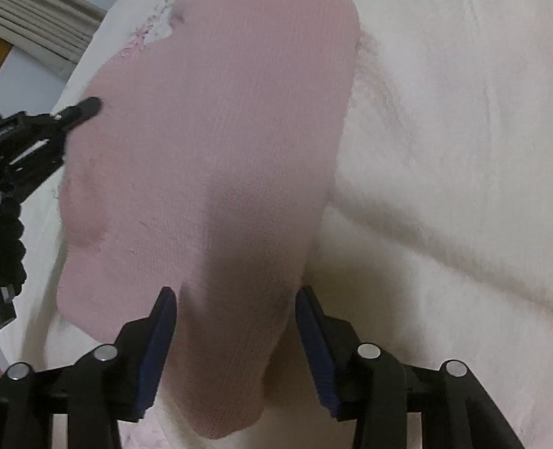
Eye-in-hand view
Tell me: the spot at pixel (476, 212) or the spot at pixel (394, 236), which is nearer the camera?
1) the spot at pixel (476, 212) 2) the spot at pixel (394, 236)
1
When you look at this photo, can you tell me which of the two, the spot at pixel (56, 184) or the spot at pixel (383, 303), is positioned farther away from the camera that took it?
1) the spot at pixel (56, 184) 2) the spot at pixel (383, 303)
1
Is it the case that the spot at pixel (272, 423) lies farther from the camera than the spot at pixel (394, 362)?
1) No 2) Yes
2
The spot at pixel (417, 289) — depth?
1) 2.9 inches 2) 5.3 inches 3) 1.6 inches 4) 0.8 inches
2
